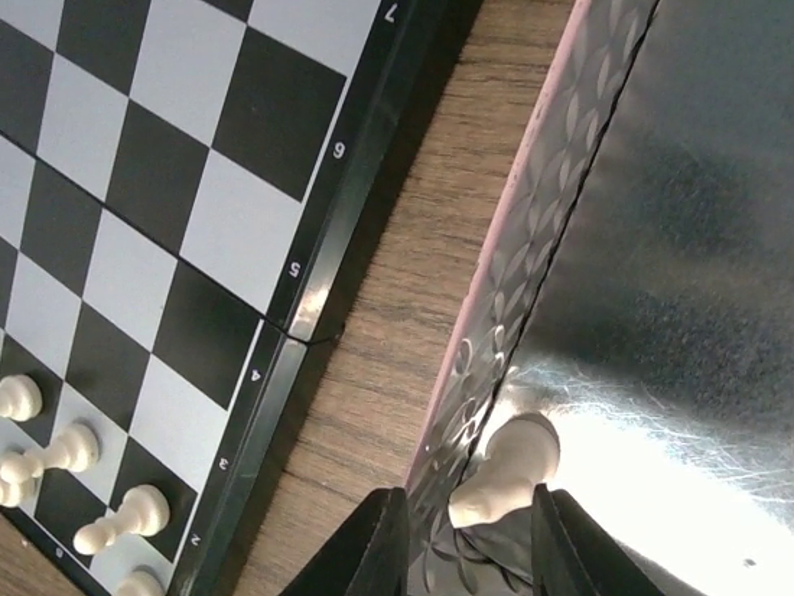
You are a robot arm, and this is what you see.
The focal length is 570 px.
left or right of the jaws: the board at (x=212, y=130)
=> left
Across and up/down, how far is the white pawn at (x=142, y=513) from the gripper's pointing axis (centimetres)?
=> left by 9.9 centimetres, then down by 5.5 centimetres
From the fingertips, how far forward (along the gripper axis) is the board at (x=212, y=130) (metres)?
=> 0.077 metres
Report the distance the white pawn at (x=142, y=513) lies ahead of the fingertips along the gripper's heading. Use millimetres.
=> 56 millimetres
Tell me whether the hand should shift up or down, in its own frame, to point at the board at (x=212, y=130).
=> up
